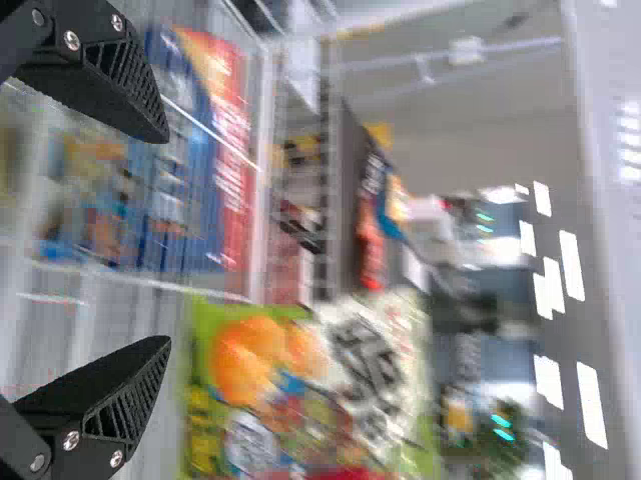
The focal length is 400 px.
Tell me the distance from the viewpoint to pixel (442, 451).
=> Estimated at 619.7cm.
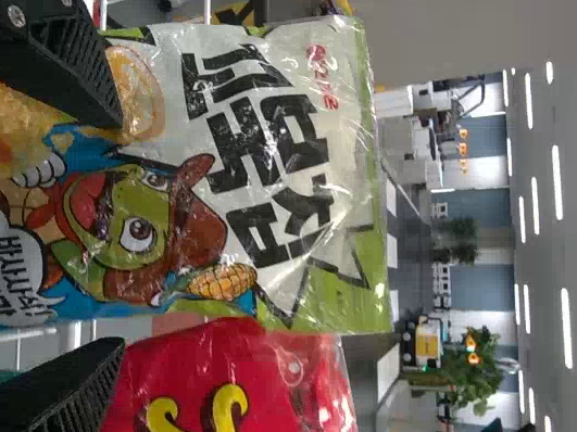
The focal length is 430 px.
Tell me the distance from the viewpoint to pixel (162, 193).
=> Estimated at 17.2cm.
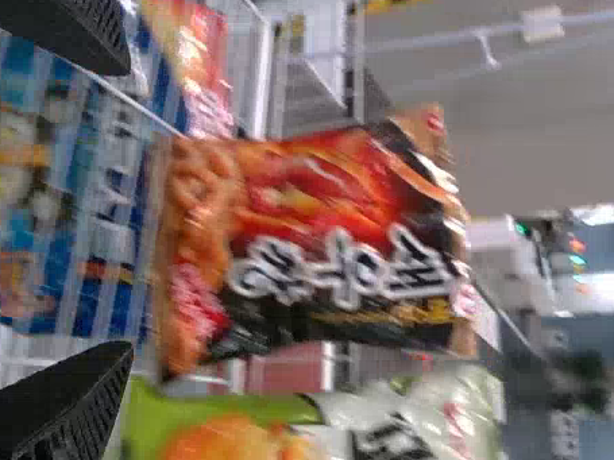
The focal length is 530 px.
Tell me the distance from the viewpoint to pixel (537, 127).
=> Estimated at 161.7cm.
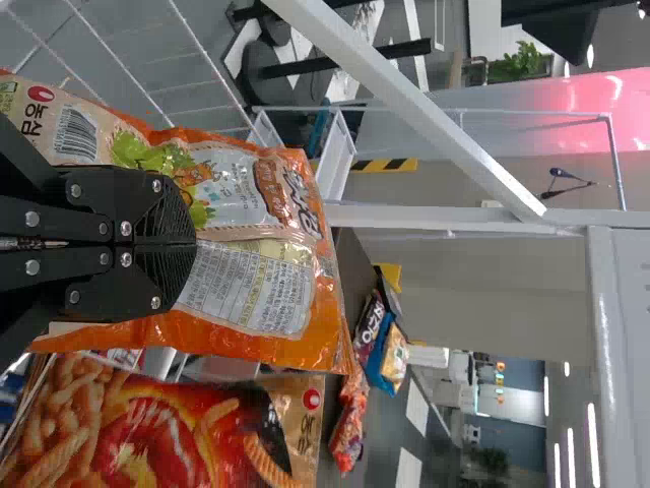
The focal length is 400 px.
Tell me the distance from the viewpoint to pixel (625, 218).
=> Estimated at 29.7cm.
